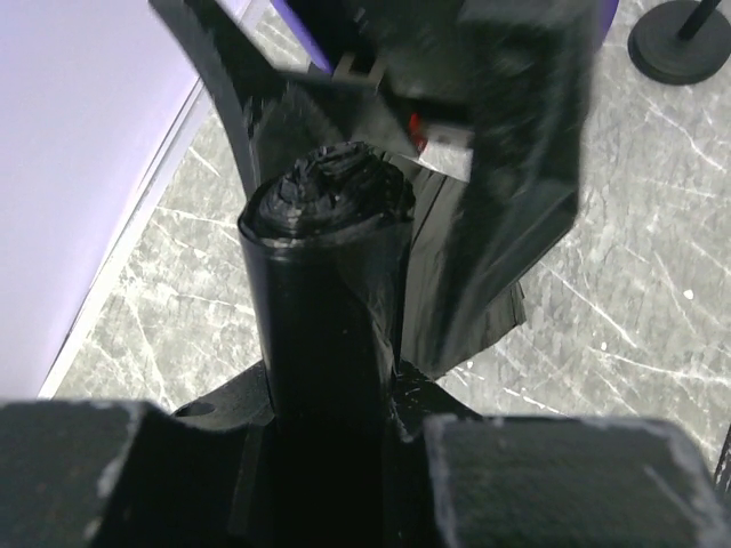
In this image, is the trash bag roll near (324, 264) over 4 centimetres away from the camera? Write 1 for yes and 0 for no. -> 1
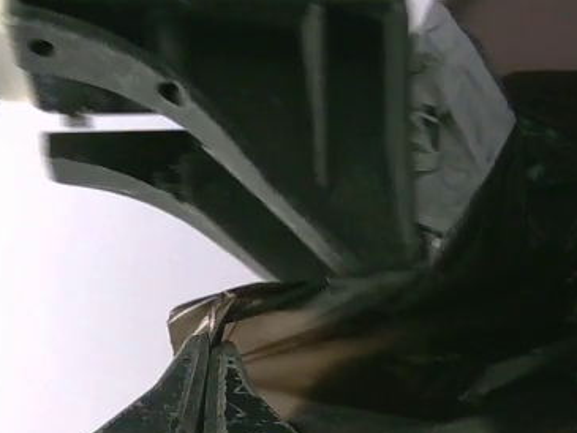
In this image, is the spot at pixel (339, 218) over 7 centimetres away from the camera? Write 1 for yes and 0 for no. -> 1
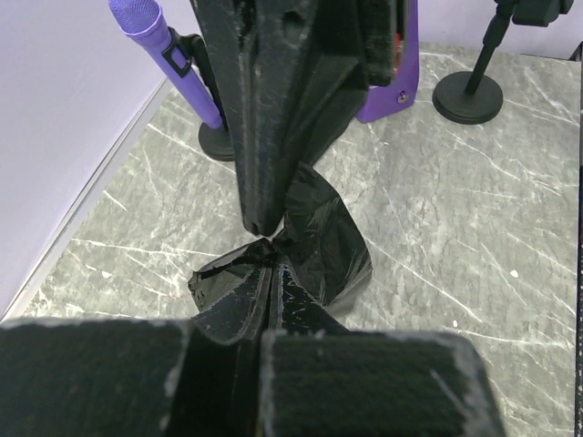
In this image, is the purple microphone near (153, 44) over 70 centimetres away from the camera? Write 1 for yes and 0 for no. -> 0
